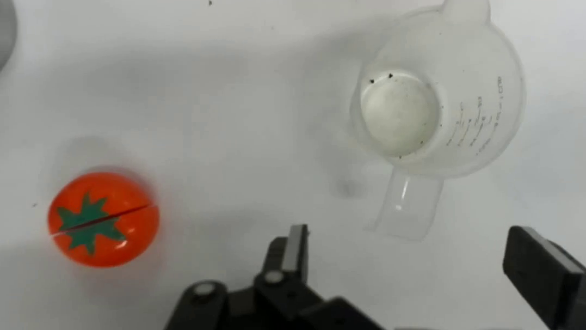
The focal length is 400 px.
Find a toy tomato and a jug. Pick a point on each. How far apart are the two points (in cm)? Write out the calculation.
Toy tomato: at (104, 211), depth ≈ 24.4 cm
Jug: at (438, 104), depth ≈ 29.2 cm
Offset across the image ≈ 22.9 cm
Depth offset = 29.2 - 24.4 = 4.8 cm
Distance = sqrt(offset across the image^2 + depth offset^2) = sqrt(22.9^2 + 4.8^2) = 23.4 cm
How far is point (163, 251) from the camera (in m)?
0.290
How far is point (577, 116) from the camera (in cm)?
29.8
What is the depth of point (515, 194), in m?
0.300
